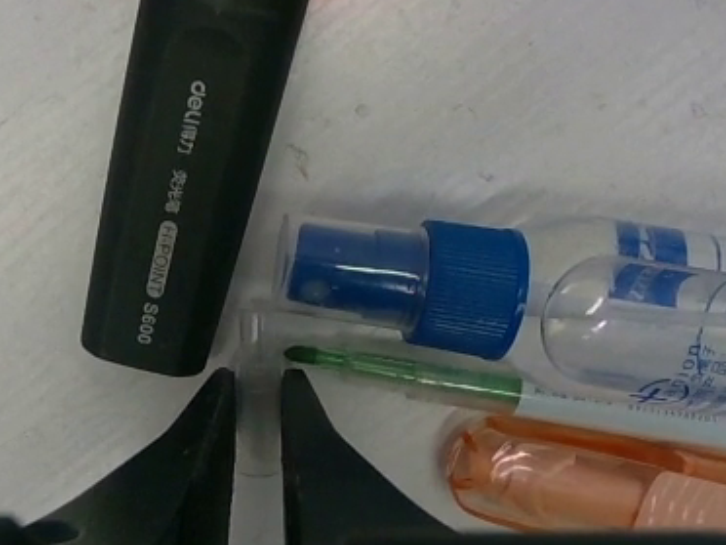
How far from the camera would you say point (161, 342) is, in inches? Roughly 5.3 inches.
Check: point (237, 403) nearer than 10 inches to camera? Yes.
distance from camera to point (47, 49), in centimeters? Roughly 13.3 centimeters.
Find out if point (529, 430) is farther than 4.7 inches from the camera Yes.
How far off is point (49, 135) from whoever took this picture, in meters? Roughly 0.136 meters.
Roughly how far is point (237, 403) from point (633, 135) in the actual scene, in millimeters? Roughly 91 millimeters.
